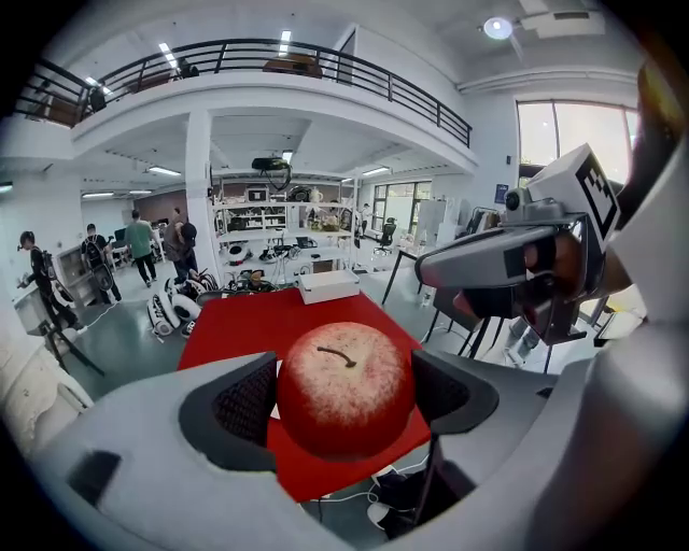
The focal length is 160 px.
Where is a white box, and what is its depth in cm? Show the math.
Location: (328, 285)
Edges: (300, 290), (359, 283)
Size in pixels = √((359 - 300)² + (290 - 283)²) = 59 px
Real size ≈ 24.9 cm
Depth = focal length · real size / size in pixels = 160 · 24.9 / 59 = 67.5 cm
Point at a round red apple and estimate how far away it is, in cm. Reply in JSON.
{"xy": [336, 403], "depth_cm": 6.9}
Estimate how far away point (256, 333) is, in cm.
46.8
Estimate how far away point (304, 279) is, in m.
0.675
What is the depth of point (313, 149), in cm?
340.5
